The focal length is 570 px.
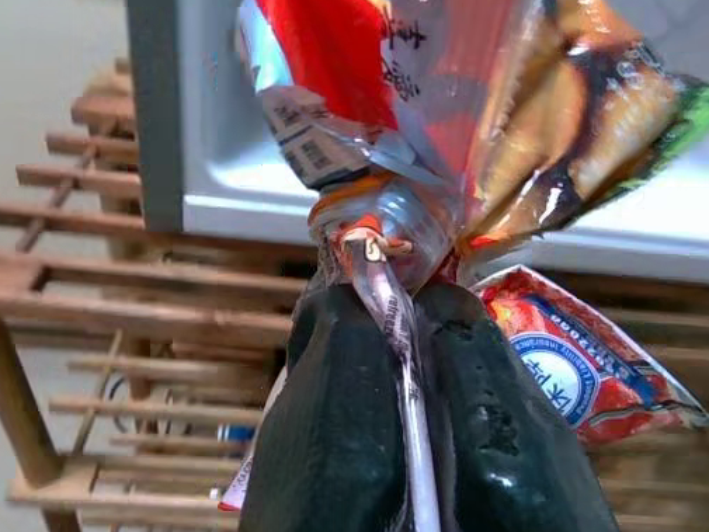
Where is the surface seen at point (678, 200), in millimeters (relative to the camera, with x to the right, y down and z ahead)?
(211, -43, 368)

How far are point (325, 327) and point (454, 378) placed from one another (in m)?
0.018

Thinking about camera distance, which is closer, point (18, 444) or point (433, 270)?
point (433, 270)

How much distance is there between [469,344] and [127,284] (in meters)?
0.243

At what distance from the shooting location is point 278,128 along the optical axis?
0.311ft

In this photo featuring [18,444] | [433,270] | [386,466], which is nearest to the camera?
[386,466]

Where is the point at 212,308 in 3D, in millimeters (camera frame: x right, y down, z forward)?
(-71, 21, 284)

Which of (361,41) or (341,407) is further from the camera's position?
(361,41)

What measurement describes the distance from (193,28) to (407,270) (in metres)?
0.201

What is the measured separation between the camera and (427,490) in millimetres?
66

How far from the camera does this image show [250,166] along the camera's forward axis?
308 millimetres

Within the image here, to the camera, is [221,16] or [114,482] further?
[114,482]

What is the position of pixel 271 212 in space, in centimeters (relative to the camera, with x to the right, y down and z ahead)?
(-4.3, -2.8, 29.5)

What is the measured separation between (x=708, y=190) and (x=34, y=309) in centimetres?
41.2

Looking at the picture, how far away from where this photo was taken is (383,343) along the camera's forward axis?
7.4cm

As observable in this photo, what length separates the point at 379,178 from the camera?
3.52 inches

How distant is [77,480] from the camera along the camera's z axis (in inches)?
15.27

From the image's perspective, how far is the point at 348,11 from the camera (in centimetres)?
8.7

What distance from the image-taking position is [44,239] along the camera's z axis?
319 mm

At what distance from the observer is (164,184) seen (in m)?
0.282

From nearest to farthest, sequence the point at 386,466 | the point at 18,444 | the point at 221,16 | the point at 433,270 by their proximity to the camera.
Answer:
the point at 386,466 → the point at 433,270 → the point at 221,16 → the point at 18,444

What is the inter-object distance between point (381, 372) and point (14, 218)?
30.4 cm

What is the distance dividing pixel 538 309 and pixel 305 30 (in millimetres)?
90
